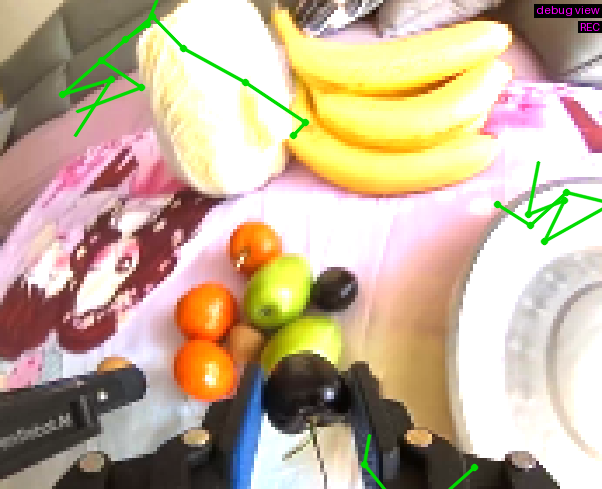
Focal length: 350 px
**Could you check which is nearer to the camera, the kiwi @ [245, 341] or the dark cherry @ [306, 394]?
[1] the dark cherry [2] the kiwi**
1

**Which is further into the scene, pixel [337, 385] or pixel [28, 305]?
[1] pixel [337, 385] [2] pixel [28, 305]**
2

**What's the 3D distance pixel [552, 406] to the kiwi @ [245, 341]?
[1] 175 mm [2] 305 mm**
1

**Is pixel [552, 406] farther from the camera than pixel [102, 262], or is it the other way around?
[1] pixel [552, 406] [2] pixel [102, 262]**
2

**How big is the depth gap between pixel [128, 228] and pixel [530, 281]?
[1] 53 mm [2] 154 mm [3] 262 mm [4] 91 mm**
2

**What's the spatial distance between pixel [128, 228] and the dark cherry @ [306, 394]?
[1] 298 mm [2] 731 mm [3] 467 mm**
1

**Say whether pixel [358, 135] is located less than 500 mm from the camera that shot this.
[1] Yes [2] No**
1

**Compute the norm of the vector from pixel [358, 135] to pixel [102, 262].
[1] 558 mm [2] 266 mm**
2

